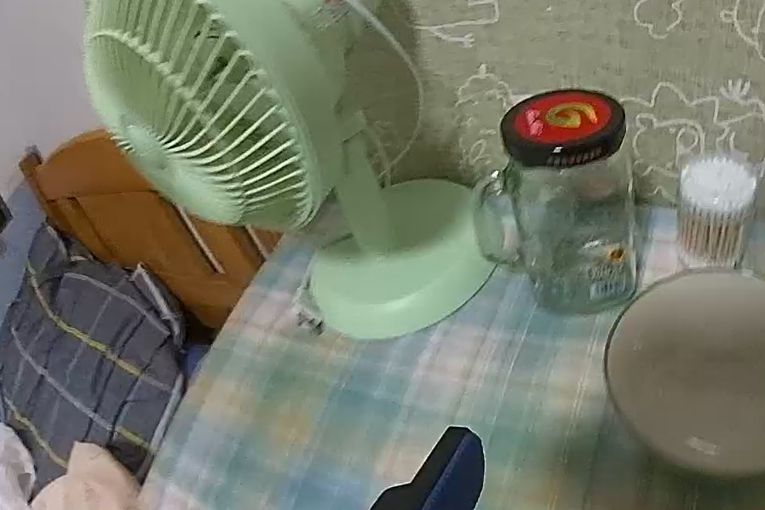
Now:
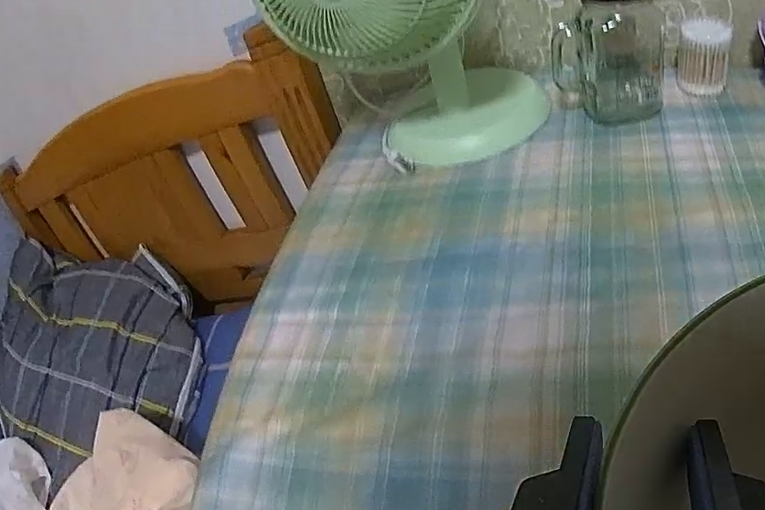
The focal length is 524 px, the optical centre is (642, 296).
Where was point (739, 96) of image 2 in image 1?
[760, 274]
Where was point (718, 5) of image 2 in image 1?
[753, 132]
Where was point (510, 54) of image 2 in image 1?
[475, 163]
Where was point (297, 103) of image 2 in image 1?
hidden
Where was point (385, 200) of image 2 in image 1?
[281, 368]
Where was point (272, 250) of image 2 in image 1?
hidden
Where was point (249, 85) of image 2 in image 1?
hidden
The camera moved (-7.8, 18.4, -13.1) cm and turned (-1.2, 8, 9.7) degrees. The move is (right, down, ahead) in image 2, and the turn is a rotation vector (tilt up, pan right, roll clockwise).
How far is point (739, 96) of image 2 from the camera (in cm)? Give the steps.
Match in image 1: (760, 274)
Lens distortion: too large to triangulate
Estimated depth ≈ 52.5 cm
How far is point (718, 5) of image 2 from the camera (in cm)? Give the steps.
Match in image 1: (753, 132)
Lens distortion: too large to triangulate
Estimated depth ≈ 52.0 cm
